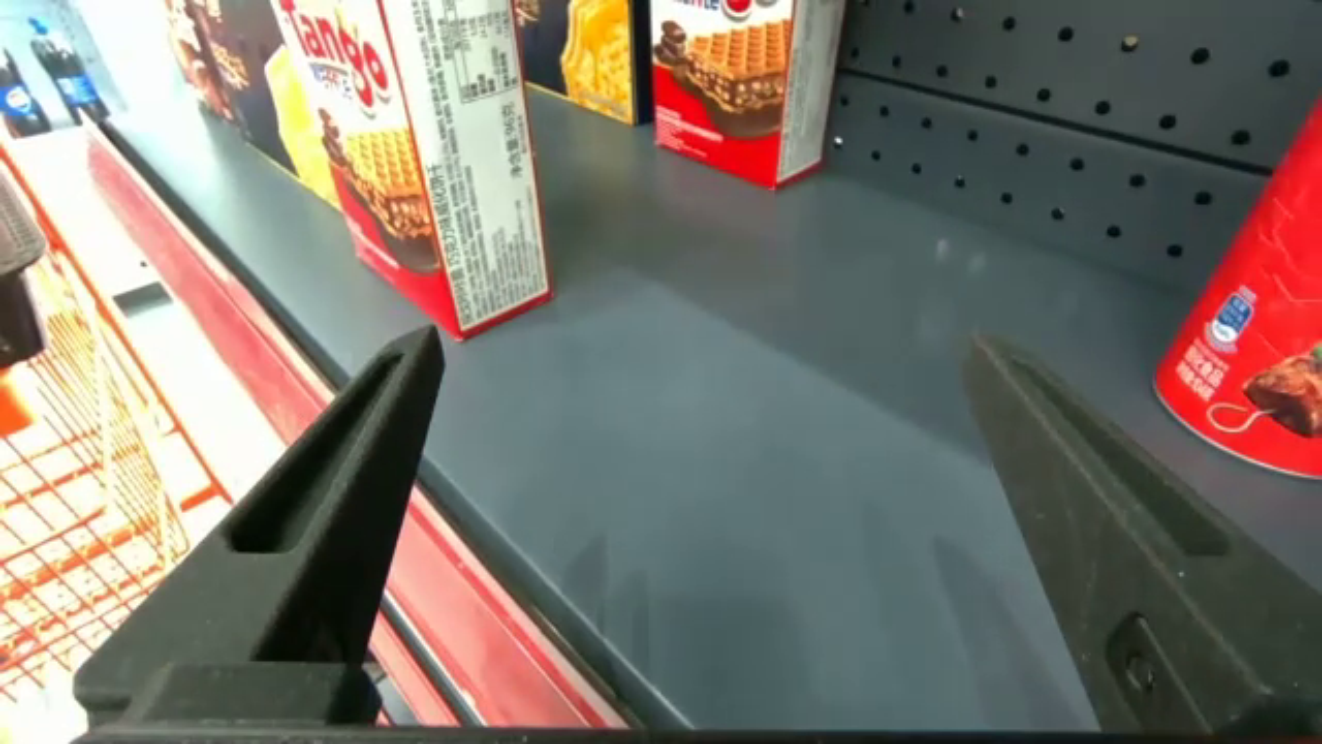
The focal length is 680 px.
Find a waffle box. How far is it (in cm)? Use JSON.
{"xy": [740, 50], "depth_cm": 37.8}
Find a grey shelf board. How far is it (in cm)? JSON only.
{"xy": [709, 474], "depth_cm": 24.5}
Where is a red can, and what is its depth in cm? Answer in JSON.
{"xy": [1242, 364], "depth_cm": 23.8}
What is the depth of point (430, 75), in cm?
23.1
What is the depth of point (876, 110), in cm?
39.3
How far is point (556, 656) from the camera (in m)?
0.192
